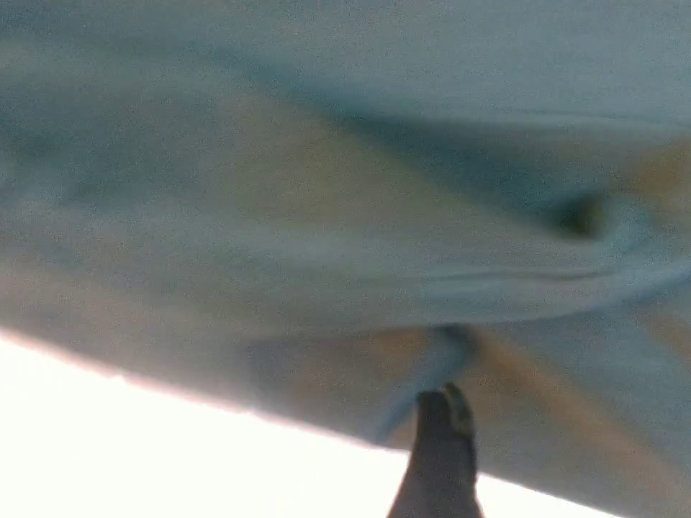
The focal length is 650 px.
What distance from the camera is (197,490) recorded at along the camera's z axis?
23.7cm

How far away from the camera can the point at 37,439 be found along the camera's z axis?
24.1 centimetres

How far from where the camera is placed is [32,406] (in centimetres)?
23.6

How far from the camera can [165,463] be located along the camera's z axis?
235 millimetres

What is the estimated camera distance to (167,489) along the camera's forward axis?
23.9 centimetres

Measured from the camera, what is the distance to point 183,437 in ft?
0.753

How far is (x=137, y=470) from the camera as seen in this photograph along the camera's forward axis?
0.782 feet
